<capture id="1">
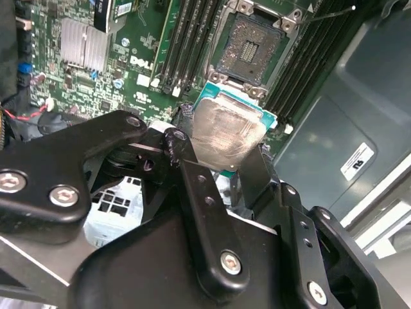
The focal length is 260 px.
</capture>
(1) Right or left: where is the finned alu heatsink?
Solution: left
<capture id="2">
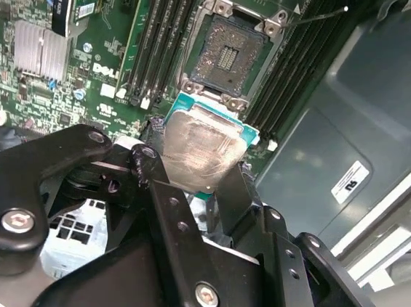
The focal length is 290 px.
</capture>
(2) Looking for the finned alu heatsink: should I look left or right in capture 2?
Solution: left
